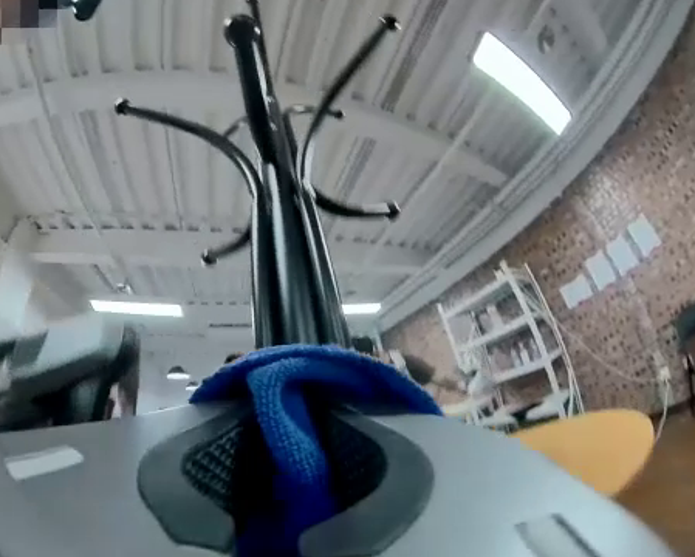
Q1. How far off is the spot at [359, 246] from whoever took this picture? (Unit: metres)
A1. roughly 3.15 metres

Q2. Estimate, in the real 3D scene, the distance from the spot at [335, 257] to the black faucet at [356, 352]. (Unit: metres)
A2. not in view

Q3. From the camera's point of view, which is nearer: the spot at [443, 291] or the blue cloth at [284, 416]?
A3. the blue cloth at [284, 416]

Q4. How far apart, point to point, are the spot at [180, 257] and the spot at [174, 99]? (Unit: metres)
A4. roughly 1.63 metres

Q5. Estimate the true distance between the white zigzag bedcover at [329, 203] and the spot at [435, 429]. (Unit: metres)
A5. not found

